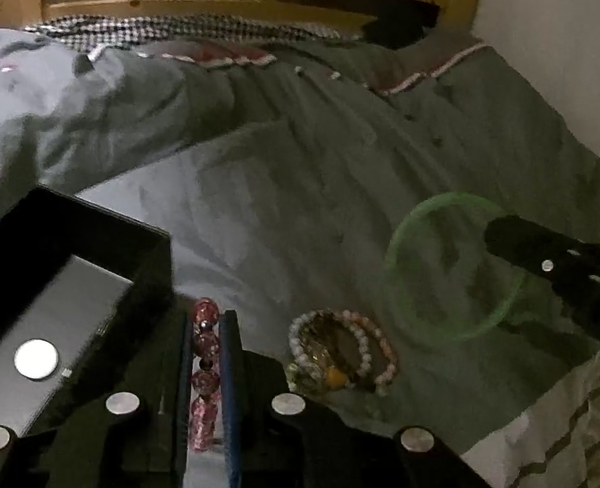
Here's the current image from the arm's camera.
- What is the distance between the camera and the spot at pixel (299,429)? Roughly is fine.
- 0.07 meters
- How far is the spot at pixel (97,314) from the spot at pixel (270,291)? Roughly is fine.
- 0.13 meters
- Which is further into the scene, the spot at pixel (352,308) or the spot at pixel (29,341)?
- the spot at pixel (352,308)
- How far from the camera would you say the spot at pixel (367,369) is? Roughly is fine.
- 0.29 meters
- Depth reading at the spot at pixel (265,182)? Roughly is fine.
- 0.38 meters
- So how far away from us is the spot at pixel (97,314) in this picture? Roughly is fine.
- 0.27 meters
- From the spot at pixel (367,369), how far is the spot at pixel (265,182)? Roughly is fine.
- 0.19 meters
